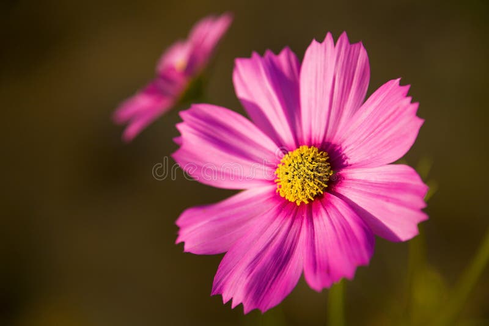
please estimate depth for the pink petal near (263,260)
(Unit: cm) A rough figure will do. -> Roughly 13 centimeters.
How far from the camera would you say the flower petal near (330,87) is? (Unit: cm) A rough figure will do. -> 14 centimeters, roughly.
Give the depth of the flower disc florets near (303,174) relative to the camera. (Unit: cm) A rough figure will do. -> The depth is 14 centimeters.
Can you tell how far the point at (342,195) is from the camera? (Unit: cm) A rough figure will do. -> It's roughly 14 centimeters from the lens.
